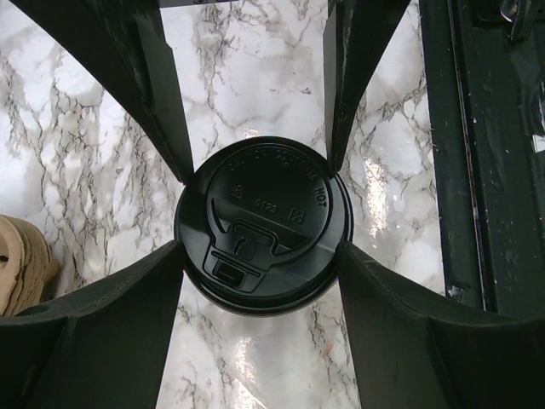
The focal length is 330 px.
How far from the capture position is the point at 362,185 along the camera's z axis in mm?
281

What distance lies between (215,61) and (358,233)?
0.210m

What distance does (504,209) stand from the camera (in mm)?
271

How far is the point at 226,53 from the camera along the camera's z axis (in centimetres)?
32.1

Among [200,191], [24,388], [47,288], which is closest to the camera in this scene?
[24,388]

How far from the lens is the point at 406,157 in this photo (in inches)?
11.22

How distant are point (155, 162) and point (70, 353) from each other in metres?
0.251

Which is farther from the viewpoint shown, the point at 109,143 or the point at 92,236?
the point at 109,143

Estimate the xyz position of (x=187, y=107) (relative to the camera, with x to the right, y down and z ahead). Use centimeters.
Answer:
(-8.1, -9.3, 30.8)

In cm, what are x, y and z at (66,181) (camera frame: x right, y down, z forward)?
(-18.7, -2.4, 29.7)

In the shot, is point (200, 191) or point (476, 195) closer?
point (200, 191)

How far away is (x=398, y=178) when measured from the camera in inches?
11.06

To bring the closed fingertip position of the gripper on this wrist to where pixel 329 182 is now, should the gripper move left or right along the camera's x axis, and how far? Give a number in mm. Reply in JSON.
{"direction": "right", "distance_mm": 32}

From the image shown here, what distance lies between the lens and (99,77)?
0.111 m

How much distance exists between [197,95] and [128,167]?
3.61 inches

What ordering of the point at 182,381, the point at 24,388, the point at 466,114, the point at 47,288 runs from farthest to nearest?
the point at 466,114 → the point at 47,288 → the point at 182,381 → the point at 24,388

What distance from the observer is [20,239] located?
8.46 inches

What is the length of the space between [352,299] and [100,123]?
0.958 ft

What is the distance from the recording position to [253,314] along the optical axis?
14.7 cm

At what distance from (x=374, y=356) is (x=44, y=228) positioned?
0.300 metres

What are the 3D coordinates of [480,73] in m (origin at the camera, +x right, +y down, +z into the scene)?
(0.188, -0.123, 0.302)

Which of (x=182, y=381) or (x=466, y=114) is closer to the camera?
(x=182, y=381)

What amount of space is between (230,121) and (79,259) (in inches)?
6.92

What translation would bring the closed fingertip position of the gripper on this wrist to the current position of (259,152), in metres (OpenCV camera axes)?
(-0.001, -0.047, 0.017)

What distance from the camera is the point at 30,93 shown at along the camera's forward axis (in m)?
0.322

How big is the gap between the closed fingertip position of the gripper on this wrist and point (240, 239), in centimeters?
1.0

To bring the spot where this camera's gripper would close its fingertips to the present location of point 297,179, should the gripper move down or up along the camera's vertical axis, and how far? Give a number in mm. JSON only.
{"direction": "up", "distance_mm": 33}
